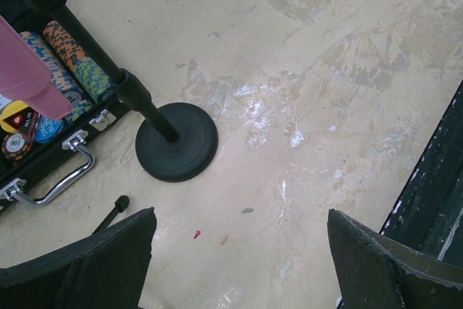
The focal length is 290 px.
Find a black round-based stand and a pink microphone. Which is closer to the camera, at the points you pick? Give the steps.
Black round-based stand: pixel (175, 160), depth ≈ 36.8 cm
Pink microphone: pixel (1, 59), depth ≈ 15.8 cm
Depths: 15.8 < 36.8
Answer: pink microphone
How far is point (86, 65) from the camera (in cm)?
38.8
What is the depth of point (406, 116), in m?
0.371
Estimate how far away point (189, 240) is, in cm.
35.1
